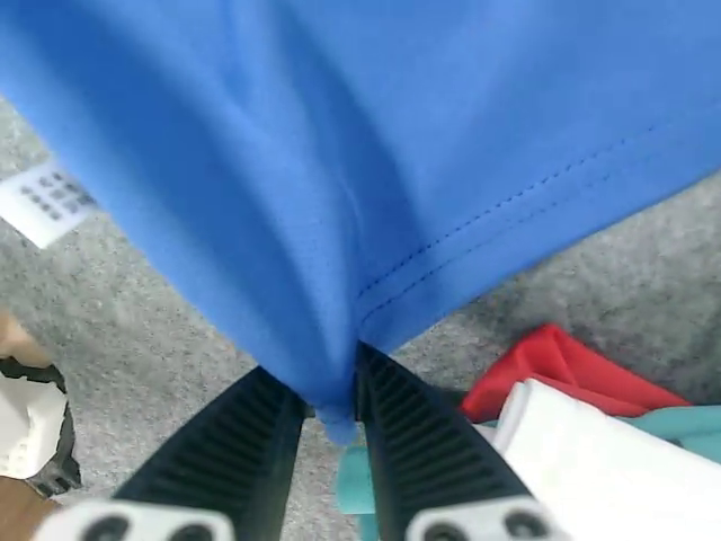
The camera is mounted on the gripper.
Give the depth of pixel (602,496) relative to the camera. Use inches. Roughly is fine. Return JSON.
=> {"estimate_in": 5}
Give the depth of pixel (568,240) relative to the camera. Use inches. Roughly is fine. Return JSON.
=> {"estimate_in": 5}
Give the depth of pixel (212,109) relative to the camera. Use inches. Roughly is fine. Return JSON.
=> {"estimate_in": 5}
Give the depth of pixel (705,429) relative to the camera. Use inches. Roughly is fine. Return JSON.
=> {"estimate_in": 5}
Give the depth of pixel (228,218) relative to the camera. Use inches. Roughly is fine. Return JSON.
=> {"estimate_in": 5}
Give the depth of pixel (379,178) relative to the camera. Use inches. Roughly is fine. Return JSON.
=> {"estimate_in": 5}
